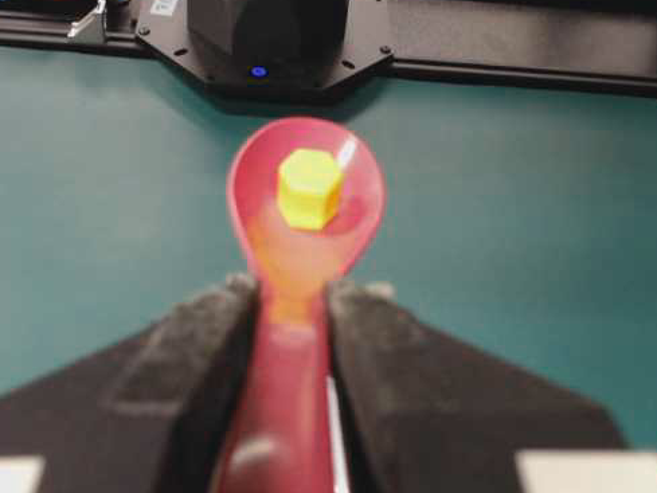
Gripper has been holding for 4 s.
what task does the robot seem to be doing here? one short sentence It seems to be carrying a small block in a spoon.
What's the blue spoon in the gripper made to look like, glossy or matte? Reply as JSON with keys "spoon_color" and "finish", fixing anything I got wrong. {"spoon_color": "red, not blue", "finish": "glossy"}
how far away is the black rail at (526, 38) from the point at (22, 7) 43.5 cm
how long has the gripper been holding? 4 s
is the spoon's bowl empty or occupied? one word Occupied
